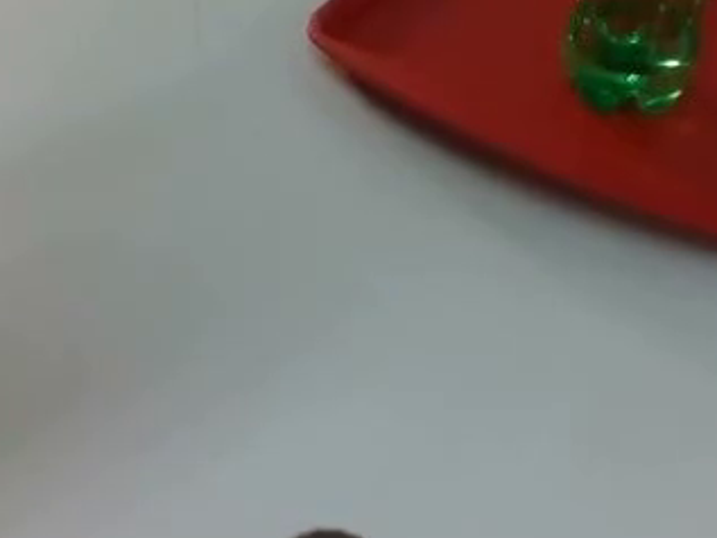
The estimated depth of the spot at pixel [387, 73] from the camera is 0.62 meters.
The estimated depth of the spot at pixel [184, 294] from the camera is 0.54 meters.
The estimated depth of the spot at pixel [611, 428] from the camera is 0.50 meters.
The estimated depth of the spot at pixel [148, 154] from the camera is 0.60 meters.
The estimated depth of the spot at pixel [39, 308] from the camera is 0.54 meters.
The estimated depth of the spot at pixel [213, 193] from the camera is 0.59 meters.
